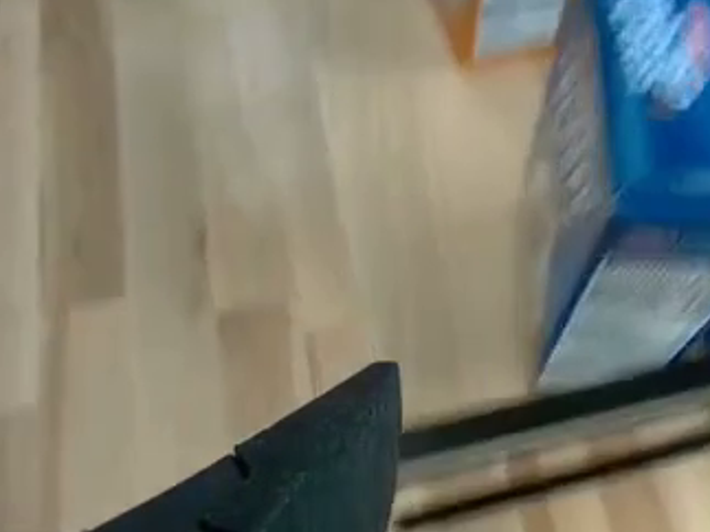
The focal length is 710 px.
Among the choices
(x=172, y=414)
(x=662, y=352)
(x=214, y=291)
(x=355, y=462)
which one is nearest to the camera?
(x=355, y=462)

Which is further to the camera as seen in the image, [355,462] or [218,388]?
[218,388]

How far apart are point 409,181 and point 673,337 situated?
0.397ft

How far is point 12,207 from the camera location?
0.448m

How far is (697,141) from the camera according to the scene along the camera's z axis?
12.6cm

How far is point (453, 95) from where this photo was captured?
0.935ft

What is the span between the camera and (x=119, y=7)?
20.10 inches

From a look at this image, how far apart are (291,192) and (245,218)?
0.031 m

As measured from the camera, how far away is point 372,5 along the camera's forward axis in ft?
1.009

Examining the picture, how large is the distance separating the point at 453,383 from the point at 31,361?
260 mm

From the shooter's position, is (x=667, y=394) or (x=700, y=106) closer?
(x=700, y=106)

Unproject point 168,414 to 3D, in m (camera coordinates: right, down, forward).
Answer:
(-0.092, 0.076, 0.390)

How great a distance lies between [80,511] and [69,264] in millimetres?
133

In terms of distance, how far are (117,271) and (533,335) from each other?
0.871 feet

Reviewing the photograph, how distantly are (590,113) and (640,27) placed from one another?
2.0 cm

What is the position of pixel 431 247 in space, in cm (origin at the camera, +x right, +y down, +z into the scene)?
(2.8, -0.7, 25.7)

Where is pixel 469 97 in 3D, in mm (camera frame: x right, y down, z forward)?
(46, -68, 284)

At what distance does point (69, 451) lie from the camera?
1.265ft

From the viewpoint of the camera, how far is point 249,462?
0.249 feet

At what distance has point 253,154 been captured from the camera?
0.456m

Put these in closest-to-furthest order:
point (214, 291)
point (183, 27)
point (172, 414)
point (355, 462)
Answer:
1. point (355, 462)
2. point (172, 414)
3. point (214, 291)
4. point (183, 27)

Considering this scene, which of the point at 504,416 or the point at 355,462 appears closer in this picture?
the point at 355,462

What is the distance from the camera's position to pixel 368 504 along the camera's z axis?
8.9cm
